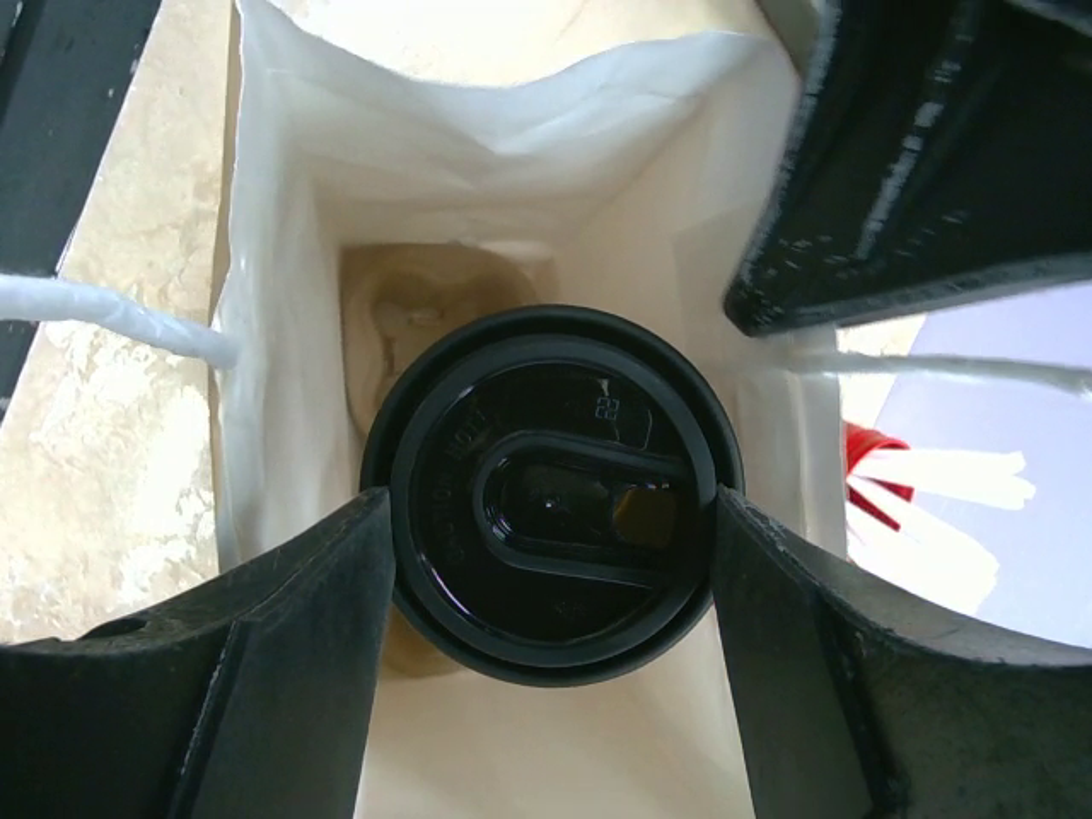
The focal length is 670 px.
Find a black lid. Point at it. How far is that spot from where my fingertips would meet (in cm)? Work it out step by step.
Where the fingertips would meet: at (553, 500), depth ~ 14.9 cm
Black lid: at (551, 447), depth ~ 14.4 cm
Forward = object depth - fingertip depth = 14.4 - 14.9 = -0.5 cm
Right of the fingertips ~ 0.0 cm
Down from the fingertips ~ -1.2 cm
Straight-line distance = sqrt(forward**2 + right**2 + down**2) = sqrt((-0.5)**2 + 0.0**2 + (-1.2)**2) = 1.3 cm
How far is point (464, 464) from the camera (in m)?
0.146
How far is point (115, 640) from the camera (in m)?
0.065
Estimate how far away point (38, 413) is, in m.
0.319
